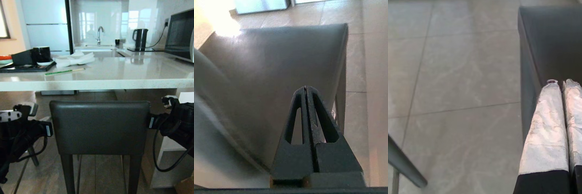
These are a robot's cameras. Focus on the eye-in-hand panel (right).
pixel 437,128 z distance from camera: 986 millimetres
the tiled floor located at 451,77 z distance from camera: 1191 millimetres
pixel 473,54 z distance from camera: 1311 millimetres
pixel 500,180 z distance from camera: 796 millimetres
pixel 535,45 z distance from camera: 366 millimetres
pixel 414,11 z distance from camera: 1683 millimetres
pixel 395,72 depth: 1255 millimetres
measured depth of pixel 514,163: 830 millimetres
